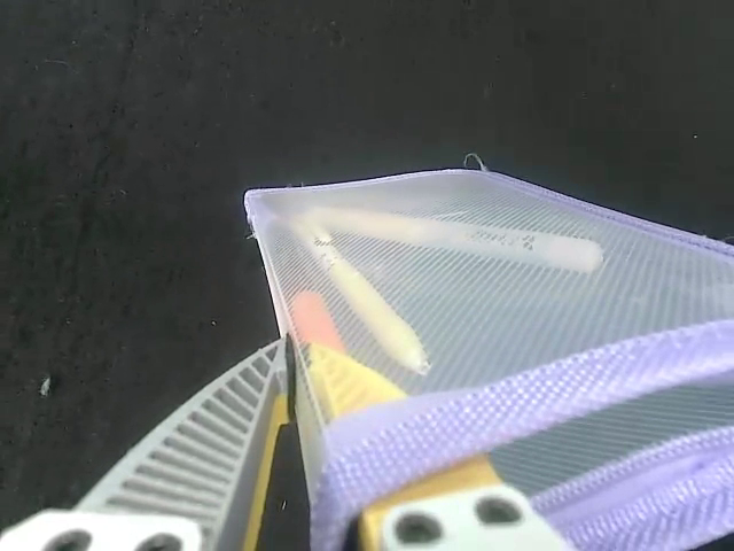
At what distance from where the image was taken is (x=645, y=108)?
0.30 metres

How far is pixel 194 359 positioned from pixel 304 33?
0.571 ft

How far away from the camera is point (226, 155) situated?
0.26 meters

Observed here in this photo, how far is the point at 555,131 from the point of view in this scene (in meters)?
0.29

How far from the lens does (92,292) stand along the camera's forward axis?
0.832ft

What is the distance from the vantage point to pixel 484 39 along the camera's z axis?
282 millimetres

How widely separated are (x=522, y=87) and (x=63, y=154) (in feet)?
0.78

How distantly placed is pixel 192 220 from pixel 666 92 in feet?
0.90

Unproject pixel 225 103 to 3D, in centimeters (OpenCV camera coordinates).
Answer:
(-6.4, -8.1, 25.8)

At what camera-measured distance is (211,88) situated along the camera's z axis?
0.26 m

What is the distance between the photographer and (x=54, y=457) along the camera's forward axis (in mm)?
257

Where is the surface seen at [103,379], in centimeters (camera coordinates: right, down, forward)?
(-12.4, 5.5, 25.7)

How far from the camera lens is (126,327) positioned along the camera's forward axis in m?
0.26

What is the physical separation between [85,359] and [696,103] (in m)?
0.36

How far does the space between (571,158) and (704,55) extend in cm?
10.0

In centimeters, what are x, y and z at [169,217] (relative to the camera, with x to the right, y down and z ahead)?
(-9.1, -2.5, 25.4)

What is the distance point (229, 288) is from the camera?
0.26m

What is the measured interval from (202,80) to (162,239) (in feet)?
0.26
